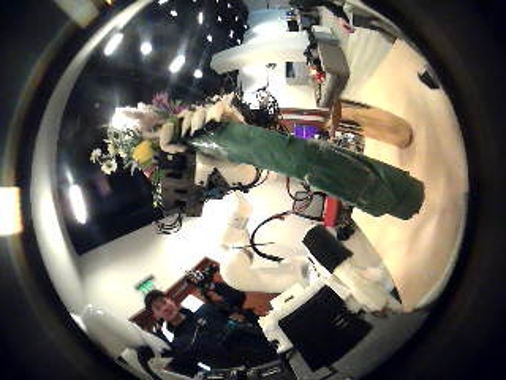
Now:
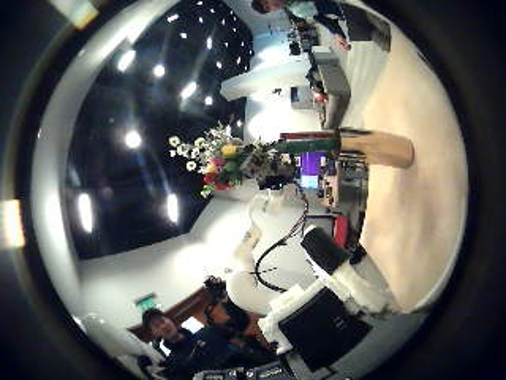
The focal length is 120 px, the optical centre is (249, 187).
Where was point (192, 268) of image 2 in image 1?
[188, 246]
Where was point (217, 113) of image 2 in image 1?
[206, 86]
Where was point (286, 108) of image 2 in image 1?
[281, 83]
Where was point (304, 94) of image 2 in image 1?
[300, 70]
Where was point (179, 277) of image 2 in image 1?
[176, 256]
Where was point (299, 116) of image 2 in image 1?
[294, 91]
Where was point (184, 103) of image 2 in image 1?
[171, 79]
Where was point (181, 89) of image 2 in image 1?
[168, 65]
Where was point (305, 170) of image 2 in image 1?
hidden
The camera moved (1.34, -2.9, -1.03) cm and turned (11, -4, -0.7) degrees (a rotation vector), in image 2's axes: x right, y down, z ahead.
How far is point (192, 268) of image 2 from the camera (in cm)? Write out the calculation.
Match in image 1: (188, 246)
Lens distortion: too large to triangulate
Depth ≈ 170.3 cm
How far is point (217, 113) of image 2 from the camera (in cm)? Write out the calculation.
Match in image 1: (206, 86)
Lens distortion: too large to triangulate
Depth ≈ 375.2 cm
